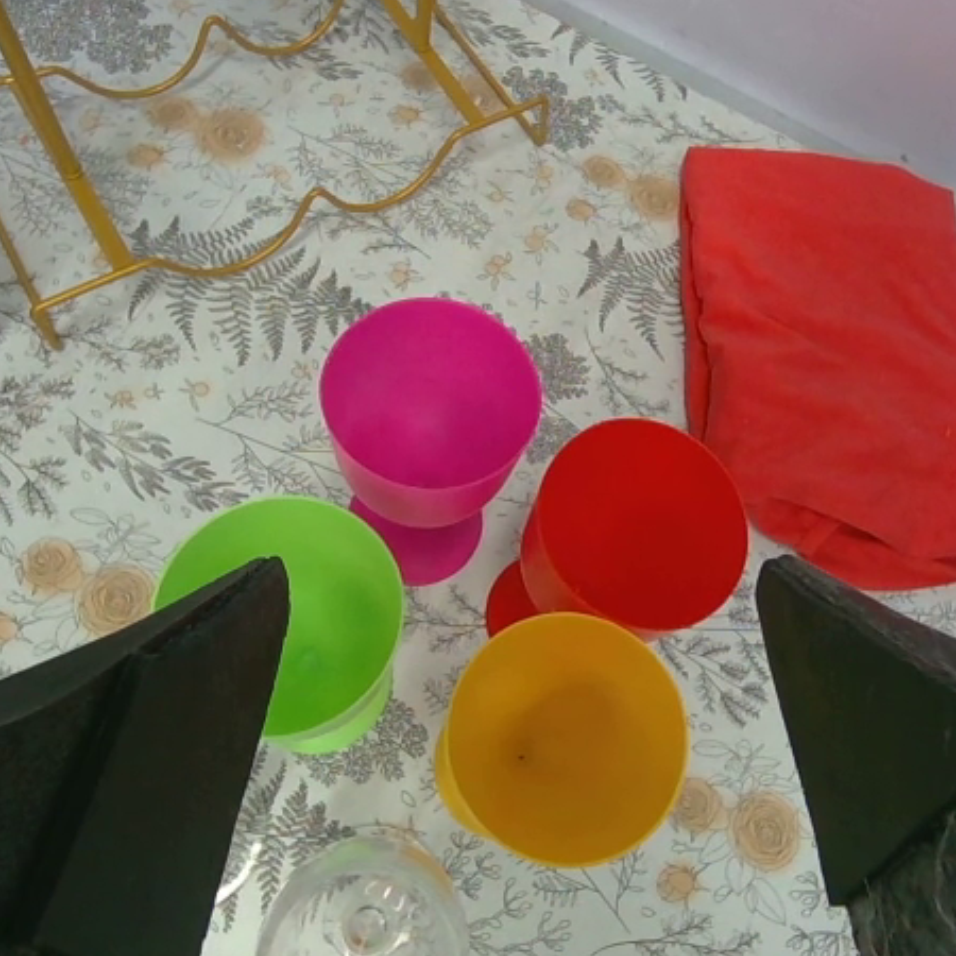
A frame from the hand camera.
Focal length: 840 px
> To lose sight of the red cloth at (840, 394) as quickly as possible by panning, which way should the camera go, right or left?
Left
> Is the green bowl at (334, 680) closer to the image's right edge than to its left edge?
No
